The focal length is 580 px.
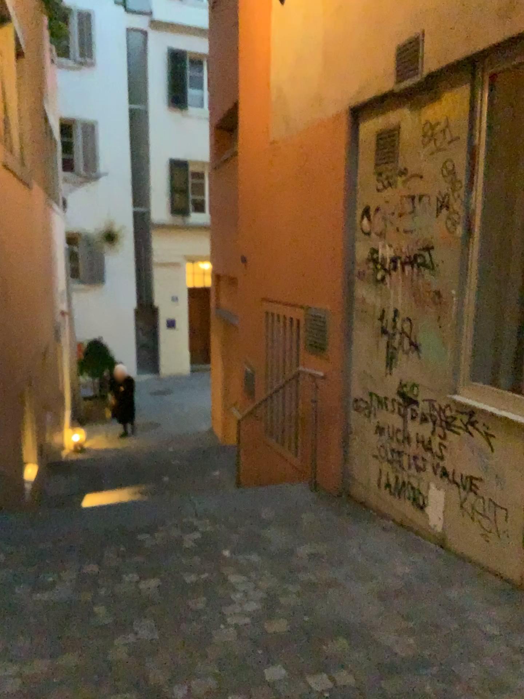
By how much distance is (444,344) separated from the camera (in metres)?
3.08

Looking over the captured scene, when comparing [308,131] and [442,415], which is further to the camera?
[308,131]

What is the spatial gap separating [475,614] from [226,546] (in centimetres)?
135

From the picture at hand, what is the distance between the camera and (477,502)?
9.43 ft

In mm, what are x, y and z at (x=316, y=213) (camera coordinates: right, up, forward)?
(401, 928, 4195)

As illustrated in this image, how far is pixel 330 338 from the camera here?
4109mm

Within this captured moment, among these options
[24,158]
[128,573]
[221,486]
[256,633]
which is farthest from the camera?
[24,158]

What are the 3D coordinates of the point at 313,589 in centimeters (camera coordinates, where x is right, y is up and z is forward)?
(25, -115, 270)

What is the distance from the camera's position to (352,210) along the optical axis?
3.84 metres

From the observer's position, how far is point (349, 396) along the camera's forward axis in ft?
13.2

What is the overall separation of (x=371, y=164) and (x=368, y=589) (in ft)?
7.99

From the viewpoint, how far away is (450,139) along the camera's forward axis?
9.68 ft

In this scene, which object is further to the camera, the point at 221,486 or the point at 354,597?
the point at 221,486

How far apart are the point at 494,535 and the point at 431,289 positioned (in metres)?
1.27

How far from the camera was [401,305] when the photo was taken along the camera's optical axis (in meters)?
3.41

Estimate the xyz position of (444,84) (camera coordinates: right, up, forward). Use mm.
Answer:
(942, 1316, 2980)

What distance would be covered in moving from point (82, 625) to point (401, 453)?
197 centimetres

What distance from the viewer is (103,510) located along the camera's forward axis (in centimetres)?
389

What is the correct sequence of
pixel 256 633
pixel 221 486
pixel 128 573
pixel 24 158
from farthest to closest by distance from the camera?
1. pixel 24 158
2. pixel 221 486
3. pixel 128 573
4. pixel 256 633

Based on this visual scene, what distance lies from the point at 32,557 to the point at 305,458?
2143mm

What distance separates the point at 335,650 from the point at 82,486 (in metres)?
2.80

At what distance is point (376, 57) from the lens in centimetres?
341

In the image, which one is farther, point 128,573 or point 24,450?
point 24,450
